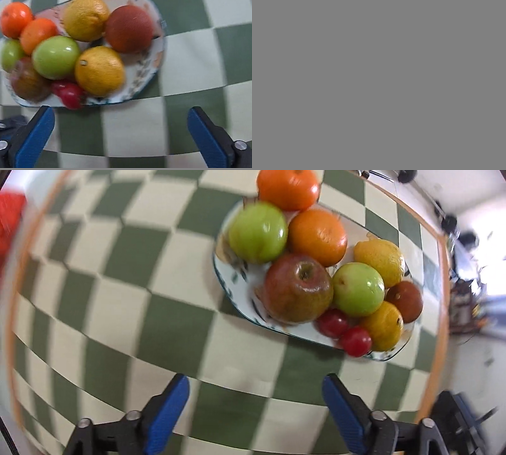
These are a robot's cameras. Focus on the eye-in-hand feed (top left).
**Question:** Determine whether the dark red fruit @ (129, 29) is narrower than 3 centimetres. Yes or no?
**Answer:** no

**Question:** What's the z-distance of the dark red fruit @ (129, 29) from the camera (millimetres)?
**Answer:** 175

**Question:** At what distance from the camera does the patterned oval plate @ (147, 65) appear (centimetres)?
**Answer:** 20.1

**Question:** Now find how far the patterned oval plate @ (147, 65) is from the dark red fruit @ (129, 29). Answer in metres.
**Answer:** 0.050

